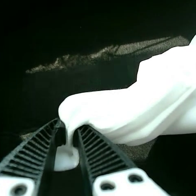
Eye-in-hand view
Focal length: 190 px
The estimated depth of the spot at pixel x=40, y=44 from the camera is three hundred forty-six millimetres.
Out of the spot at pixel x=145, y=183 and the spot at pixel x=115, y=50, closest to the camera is the spot at pixel x=145, y=183.
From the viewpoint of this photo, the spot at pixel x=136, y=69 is three hundred eighteen millimetres away.
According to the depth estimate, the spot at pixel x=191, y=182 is two hundred seventy-four millimetres from the camera.
